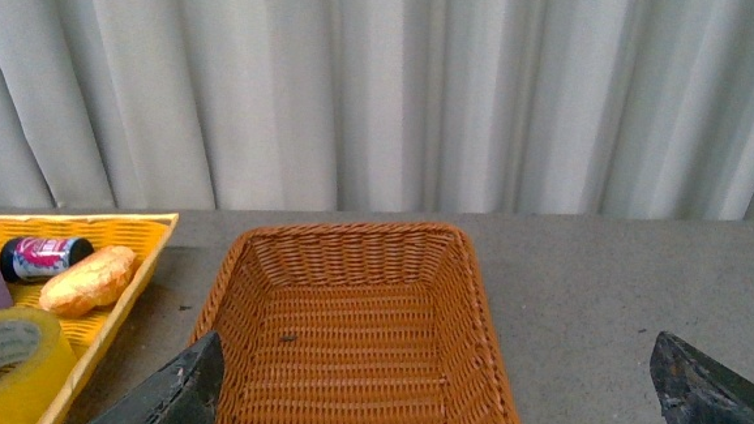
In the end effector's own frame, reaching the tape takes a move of 28.7 centimeters to the left, 23.4 centimeters down and 18.5 centimeters forward.
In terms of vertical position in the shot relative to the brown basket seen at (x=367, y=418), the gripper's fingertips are further up.
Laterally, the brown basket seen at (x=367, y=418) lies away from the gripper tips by 2.2 centimeters to the left.
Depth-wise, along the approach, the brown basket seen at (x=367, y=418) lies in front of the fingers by 19.7 centimeters.
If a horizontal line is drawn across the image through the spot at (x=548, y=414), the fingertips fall above it.
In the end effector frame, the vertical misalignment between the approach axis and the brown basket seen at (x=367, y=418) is 25.7 centimeters down.
